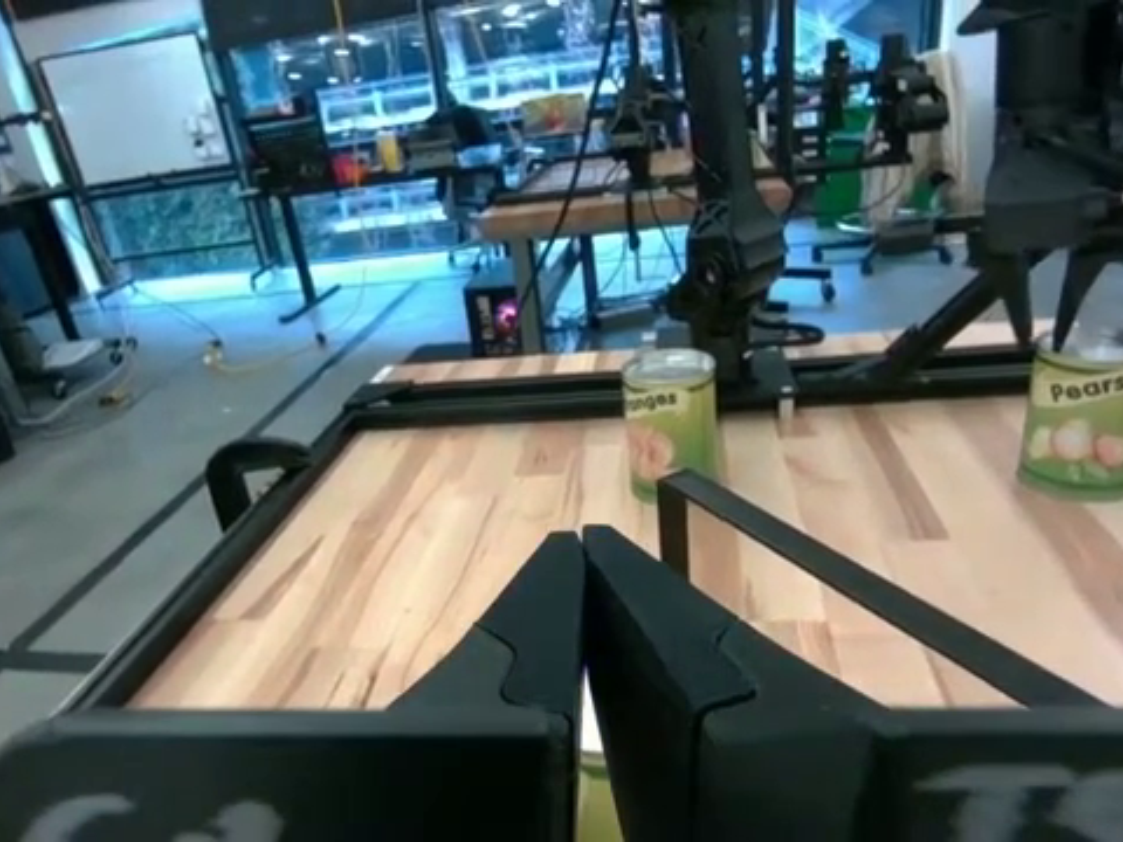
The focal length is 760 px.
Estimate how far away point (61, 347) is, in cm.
401.9
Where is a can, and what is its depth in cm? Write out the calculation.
Position in the image: (1093, 384)
Endpoints: (1076, 499), (1104, 331)
Size in the image = sqrt((1104 - 1076)^2 + (499 - 331)^2) = 170 px
Real size: about 11.1 cm
Depth = focal length * real size / size in the image = 760 * 11.1 / 170 = 49.6 cm
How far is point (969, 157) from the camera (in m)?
3.830
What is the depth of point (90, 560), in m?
2.381
